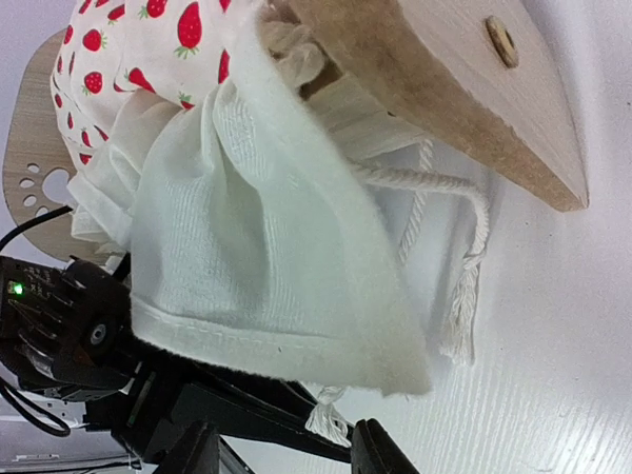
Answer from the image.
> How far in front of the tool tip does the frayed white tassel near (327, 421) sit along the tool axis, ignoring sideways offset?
Approximately 2.4 cm.
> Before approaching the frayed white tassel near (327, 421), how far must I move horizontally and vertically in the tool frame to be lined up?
1.6 cm right, 2.4 cm down.
